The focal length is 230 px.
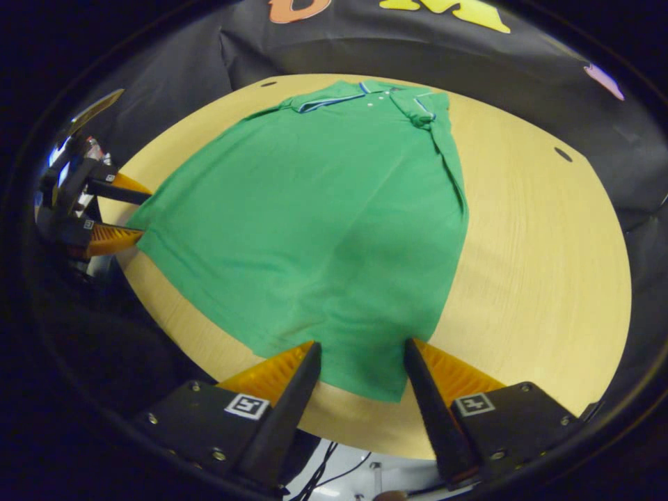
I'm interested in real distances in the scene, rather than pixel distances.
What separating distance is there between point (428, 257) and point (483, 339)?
3.33 inches

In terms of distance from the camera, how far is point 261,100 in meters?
0.385

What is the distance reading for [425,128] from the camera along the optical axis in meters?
0.251

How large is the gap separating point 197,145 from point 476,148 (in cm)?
45.1

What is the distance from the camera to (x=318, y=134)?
0.259 m

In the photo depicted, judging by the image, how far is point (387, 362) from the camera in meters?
0.127

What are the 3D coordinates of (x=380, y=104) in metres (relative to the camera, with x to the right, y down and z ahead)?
(0.073, -0.295, 0.308)

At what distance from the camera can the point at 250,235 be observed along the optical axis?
185mm

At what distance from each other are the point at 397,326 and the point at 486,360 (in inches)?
3.05

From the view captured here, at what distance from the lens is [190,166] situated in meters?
0.263

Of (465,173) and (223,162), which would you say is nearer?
(465,173)

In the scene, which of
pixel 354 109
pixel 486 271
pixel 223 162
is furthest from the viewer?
pixel 354 109

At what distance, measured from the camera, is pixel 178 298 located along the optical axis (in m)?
0.167

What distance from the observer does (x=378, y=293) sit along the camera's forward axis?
0.149 m

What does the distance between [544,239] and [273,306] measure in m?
0.269

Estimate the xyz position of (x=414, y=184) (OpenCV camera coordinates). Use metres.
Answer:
(0.076, -0.074, 0.197)

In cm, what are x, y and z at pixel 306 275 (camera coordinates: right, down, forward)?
(-2.0, 2.1, 16.3)

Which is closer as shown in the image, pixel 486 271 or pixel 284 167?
pixel 486 271

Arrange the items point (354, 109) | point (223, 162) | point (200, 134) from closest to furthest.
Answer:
point (223, 162) → point (354, 109) → point (200, 134)

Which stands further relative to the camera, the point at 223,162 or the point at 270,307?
the point at 223,162

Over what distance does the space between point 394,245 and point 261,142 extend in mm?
244

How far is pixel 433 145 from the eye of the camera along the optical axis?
0.753 ft

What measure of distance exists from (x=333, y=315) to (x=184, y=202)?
232 mm
